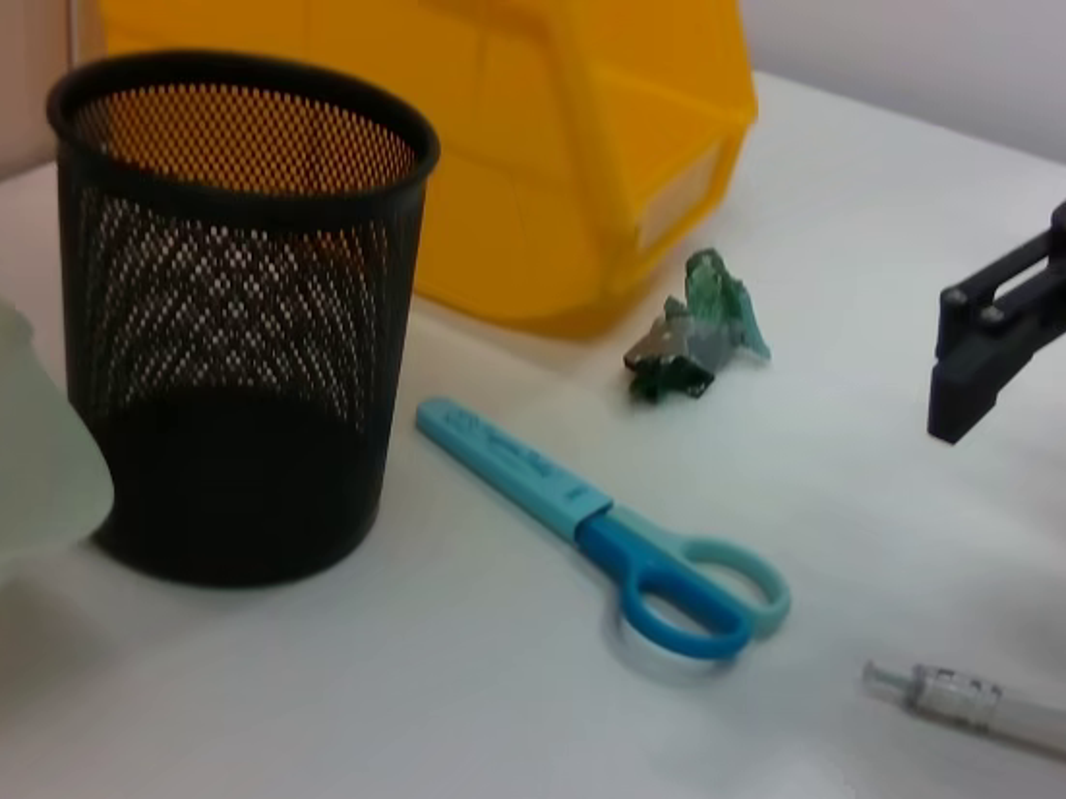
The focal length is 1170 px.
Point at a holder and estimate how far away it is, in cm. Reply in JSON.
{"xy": [240, 329], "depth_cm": 25.0}
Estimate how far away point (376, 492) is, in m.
0.311
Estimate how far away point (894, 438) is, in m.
0.402
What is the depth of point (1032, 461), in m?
0.406
